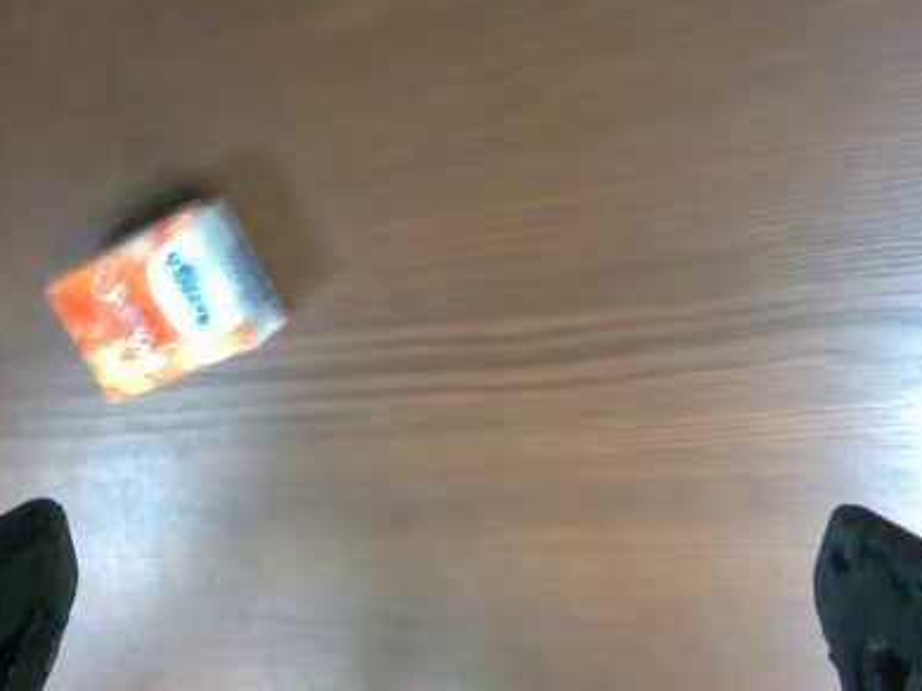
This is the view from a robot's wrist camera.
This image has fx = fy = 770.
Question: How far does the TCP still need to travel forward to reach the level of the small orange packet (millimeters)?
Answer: 171 mm

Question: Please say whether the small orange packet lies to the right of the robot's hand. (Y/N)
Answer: N

